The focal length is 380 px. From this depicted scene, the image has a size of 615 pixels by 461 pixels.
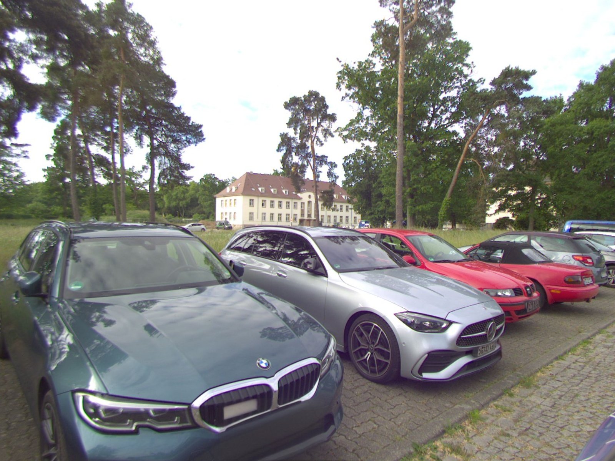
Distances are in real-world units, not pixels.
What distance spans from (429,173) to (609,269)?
43.8 m

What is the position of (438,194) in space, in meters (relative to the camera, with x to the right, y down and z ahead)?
(18.61, -4.95, 53.50)

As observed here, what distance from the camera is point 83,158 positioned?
48.1m

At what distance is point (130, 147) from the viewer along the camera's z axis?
4585 cm

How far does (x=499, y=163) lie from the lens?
44.0 meters

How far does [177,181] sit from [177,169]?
171cm

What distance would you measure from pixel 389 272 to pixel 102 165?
50.4 m

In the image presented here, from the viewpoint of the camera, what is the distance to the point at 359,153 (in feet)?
256

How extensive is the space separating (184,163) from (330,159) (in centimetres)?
2227

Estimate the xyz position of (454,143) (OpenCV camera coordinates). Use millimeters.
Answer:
(20724, -11781, 53219)

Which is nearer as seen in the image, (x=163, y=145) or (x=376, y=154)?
(x=163, y=145)

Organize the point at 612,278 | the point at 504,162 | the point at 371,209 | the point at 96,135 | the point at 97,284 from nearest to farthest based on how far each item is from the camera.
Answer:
the point at 97,284 < the point at 612,278 < the point at 504,162 < the point at 96,135 < the point at 371,209

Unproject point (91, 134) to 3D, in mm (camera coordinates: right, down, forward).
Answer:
(-23324, -9991, 41632)

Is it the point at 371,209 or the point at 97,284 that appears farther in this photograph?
the point at 371,209

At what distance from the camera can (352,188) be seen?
7338 cm

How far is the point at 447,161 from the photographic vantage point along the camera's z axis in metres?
53.7

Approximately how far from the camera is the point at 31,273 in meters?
2.79

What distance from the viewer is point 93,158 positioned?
4660 centimetres

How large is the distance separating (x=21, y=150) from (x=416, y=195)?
151 feet

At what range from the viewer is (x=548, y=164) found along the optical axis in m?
57.0

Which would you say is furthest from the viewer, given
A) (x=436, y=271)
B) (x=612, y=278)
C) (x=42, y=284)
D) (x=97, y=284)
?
(x=612, y=278)

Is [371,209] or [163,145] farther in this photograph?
[371,209]

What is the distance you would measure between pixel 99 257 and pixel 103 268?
840mm
